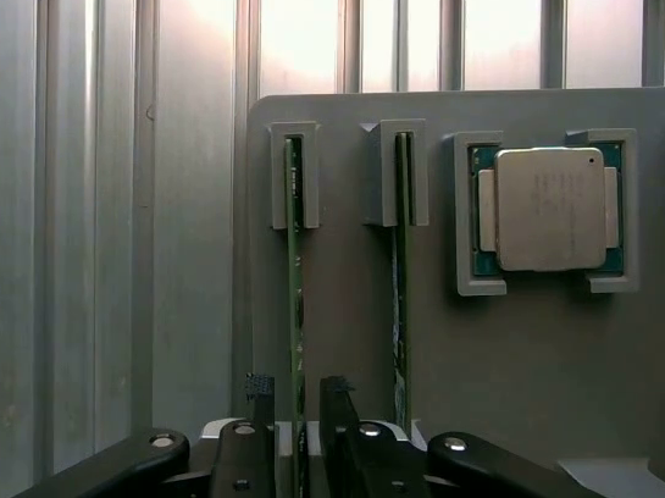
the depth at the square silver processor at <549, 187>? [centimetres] 16.6
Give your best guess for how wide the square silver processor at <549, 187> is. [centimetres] 3.8
